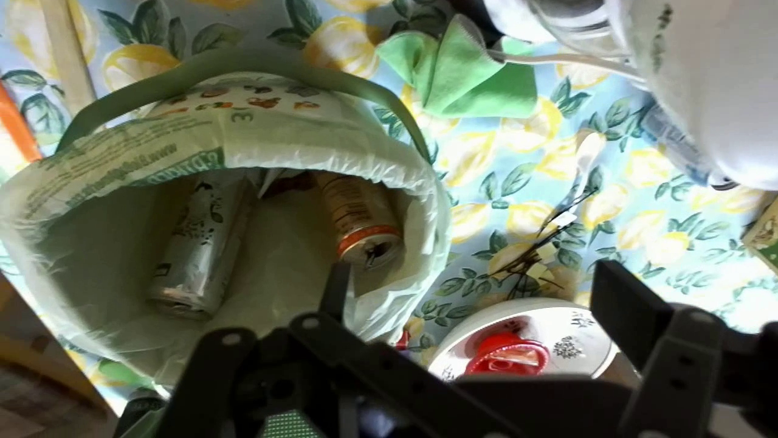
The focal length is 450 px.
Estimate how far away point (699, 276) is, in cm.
77.4
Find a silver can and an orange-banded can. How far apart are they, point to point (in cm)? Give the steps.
Silver can: at (203, 243), depth ≈ 37.0 cm
Orange-banded can: at (361, 213), depth ≈ 34.5 cm
Offset across the image ≈ 13.5 cm
Depth offset = 37.0 - 34.5 = 2.5 cm
Distance = sqrt(offset across the image^2 + depth offset^2) = sqrt(13.5^2 + 2.5^2) = 13.7 cm
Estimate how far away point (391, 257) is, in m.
0.356
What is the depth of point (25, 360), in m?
1.205
